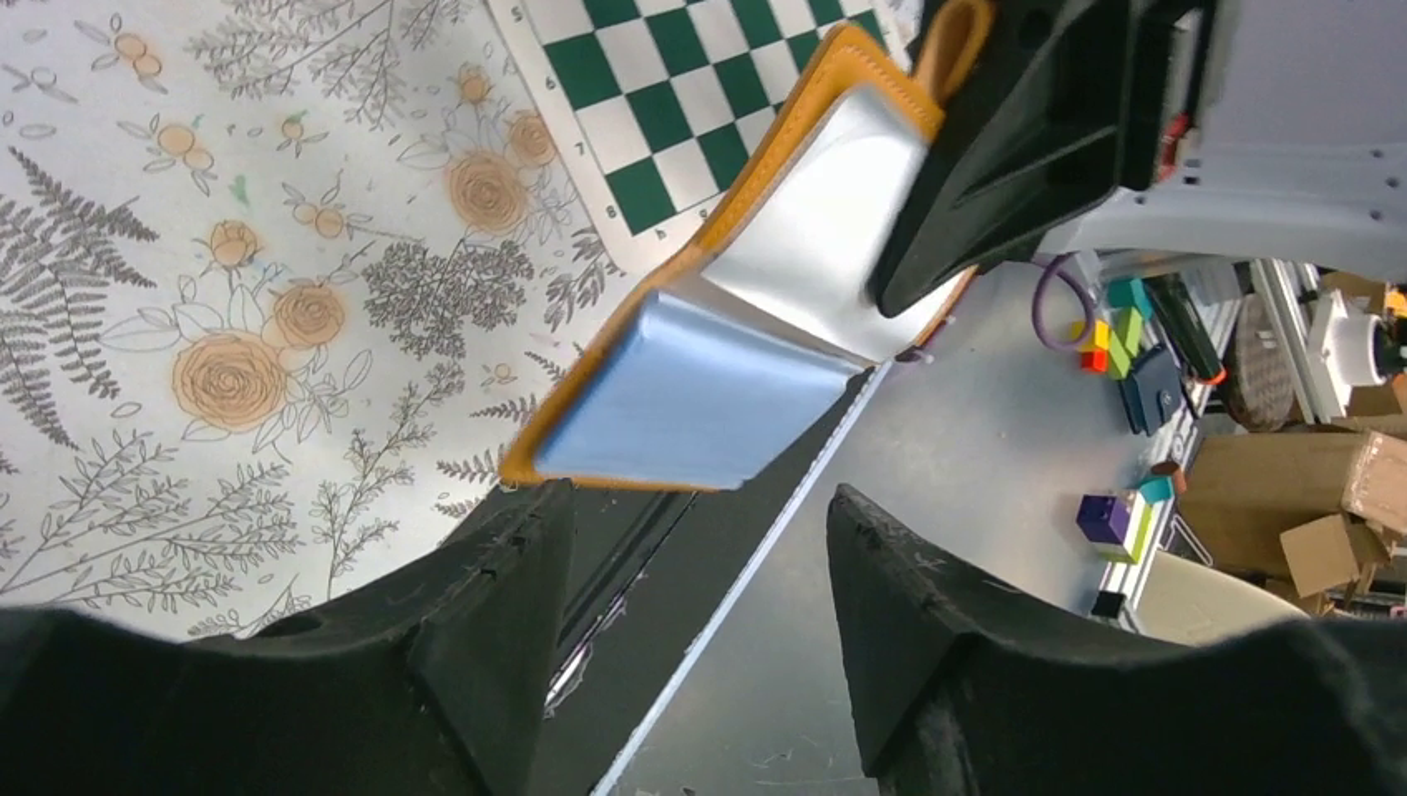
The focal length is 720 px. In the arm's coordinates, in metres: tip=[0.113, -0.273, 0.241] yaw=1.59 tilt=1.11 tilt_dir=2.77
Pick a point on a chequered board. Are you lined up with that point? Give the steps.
Chequered board: at (676, 70)
Spot straight below the gripper: (404, 487)
Error right in the picture ≈ 0.143 m
Error up in the picture ≈ 0.252 m
Picture right, in the arm's axes = (cos(yaw), sin(yaw)) = (cos(1.59), sin(1.59)) = (-0.019, 1.000)
Picture up, in the arm's axes = (-sin(yaw), cos(yaw)) = (-1.000, -0.019)
Move = error right * picture right + error up * picture up = 0.143 * (-0.019, 1.000) + 0.252 * (-1.000, -0.019) = (-0.255, 0.138) m
Goal = tip + move = (0.113, -0.273) + (-0.255, 0.138) = (-0.142, -0.135) m
Length of the move = sqrt((-0.255)^2 + 0.138^2) = 0.290 m
Lined up (within 0.02 m)? 0.290 >= 0.02, so no
